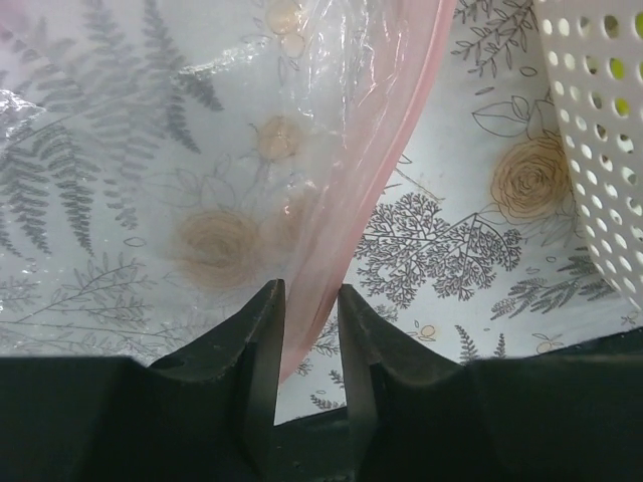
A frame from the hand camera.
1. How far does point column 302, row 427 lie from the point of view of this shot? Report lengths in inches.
9.1
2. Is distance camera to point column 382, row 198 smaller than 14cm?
No
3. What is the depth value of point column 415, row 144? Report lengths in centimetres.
16.7
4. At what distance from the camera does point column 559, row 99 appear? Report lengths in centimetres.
14.7
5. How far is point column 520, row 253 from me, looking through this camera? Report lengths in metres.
0.195
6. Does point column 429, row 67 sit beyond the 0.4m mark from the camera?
No
